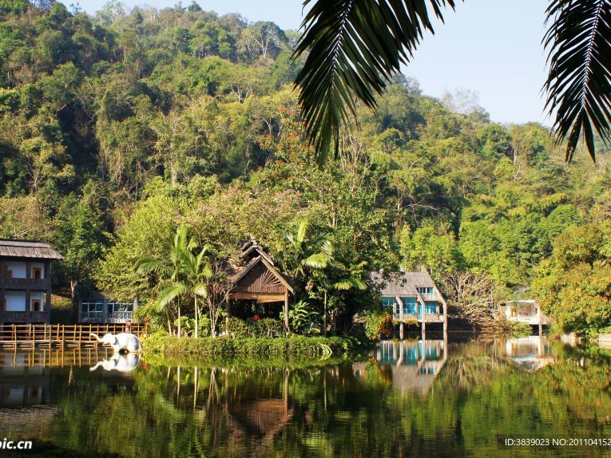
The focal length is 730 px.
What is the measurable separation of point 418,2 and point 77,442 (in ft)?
30.1

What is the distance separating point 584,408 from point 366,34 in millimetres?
13806

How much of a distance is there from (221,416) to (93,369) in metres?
10.5

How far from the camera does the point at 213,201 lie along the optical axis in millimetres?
34586

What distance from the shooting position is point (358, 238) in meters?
36.3

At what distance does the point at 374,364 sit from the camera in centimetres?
2711

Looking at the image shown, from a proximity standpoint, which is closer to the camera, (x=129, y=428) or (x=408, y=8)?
(x=408, y=8)

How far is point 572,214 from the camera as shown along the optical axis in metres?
67.7

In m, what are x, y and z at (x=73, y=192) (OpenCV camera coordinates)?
(-19.68, -3.09, 61.13)

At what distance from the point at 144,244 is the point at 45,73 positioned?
43.1 meters

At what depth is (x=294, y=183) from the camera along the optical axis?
3976cm

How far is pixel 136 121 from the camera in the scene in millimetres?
66486

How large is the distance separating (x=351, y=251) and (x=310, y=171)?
6.21 metres

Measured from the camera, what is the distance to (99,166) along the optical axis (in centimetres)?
6763

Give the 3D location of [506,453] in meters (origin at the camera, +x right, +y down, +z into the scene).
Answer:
(3.05, 3.41, 11.21)

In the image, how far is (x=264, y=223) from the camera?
112 ft

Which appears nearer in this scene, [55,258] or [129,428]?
[129,428]

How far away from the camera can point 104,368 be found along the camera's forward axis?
79.0 ft

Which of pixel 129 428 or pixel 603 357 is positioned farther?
pixel 603 357

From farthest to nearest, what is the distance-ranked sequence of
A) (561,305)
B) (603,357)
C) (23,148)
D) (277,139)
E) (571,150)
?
(277,139)
(23,148)
(561,305)
(603,357)
(571,150)

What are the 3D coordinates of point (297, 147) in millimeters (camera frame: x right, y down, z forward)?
(-447, -4506, 40146)

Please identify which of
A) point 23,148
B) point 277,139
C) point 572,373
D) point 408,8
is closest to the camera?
point 408,8

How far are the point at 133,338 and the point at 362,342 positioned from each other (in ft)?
36.3
